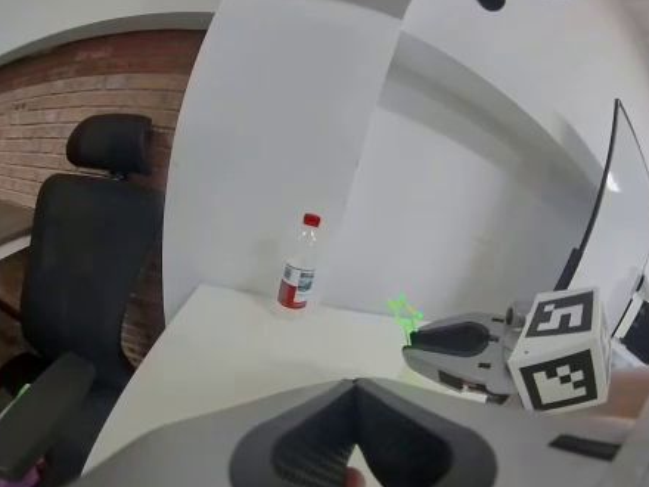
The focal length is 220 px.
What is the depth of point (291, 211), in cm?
45.9
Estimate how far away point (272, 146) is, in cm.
40.1
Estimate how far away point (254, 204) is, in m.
0.443
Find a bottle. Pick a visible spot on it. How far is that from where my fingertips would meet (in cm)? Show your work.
Where the fingertips would meet: pixel (350, 377), depth ≈ 11.0 cm
Bottle: pixel (294, 294), depth ≈ 43.1 cm
Ahead = object depth - fingertip depth = 43.1 - 11.0 = 32.1 cm
Right of the fingertips ≈ -8.9 cm
Down from the fingertips ≈ -1.5 cm
Straight-line distance = √(ahead² + right² + down²) = √(32.1² + (-8.9)² + (-1.5)²) = 33.3 cm
